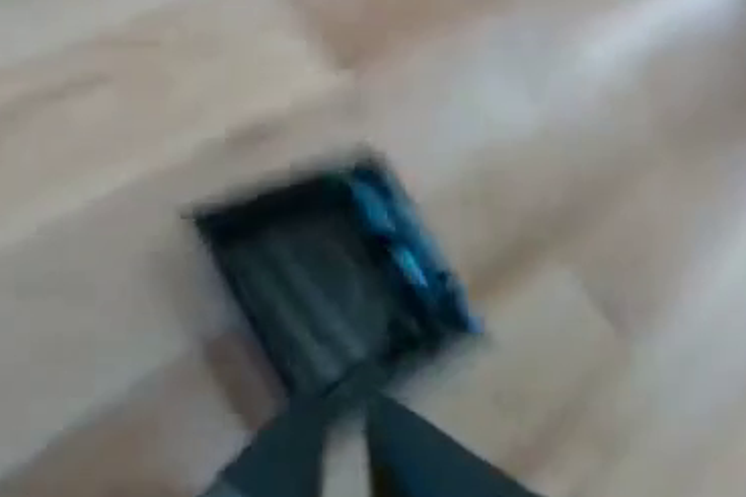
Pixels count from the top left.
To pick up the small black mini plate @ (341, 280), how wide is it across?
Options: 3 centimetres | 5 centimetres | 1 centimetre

5 centimetres

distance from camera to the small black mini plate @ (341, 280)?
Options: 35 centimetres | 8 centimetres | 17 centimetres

17 centimetres

